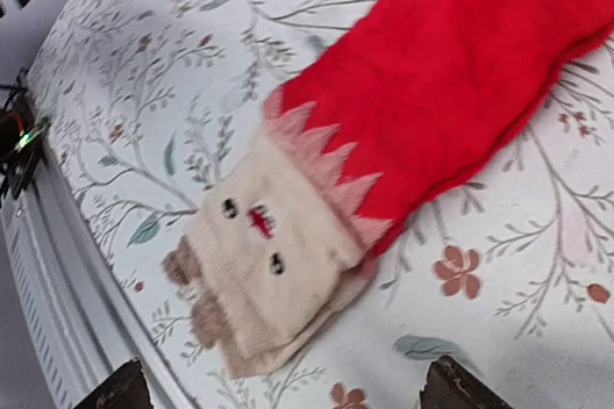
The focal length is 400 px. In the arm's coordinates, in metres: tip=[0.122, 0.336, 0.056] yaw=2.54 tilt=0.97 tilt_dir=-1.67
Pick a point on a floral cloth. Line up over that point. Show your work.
Floral cloth: pixel (519, 275)
Spot straight below the gripper: (362, 364)
Offset right in the picture ≈ 0.057 m
Offset up in the picture ≈ 0.025 m
Picture right, in the arm's axes = (cos(yaw), sin(yaw)) = (cos(2.54), sin(2.54)) = (-0.824, 0.566)
Picture up, in the arm's axes = (-sin(yaw), cos(yaw)) = (-0.566, -0.824)
Move = offset right · picture right + offset up · picture up = 0.057 · (-0.824, 0.566) + 0.025 · (-0.566, -0.824) = (-0.061, 0.012) m
New position = tip + move = (0.122, 0.336) + (-0.061, 0.012) = (0.061, 0.348) m
Distance to move = √((-0.061)² + 0.012²) = 0.062 m
Already lined up (within 0.02 m)? 0.062 ≥ 0.02, so no
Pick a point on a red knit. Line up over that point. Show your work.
Red knit: pixel (441, 74)
Spot straight below the gripper: (362, 364)
Offset right in the picture ≈ 0.046 m
Offset up in the picture ≈ 0.094 m
Picture right, in the arm's axes = (cos(yaw), sin(yaw)) = (cos(2.54), sin(2.54)) = (-0.824, 0.566)
Picture up, in the arm's axes = (-sin(yaw), cos(yaw)) = (-0.566, -0.824)
Move = offset right · picture right + offset up · picture up = 0.046 · (-0.824, 0.566) + 0.094 · (-0.566, -0.824) = (-0.091, -0.051) m
New position = tip + move = (0.122, 0.336) + (-0.091, -0.051) = (0.031, 0.285) m
Distance to move = √((-0.091)² + (-0.051)²) = 0.104 m
Already lined up (within 0.02 m)? 0.104 ≥ 0.02, so no
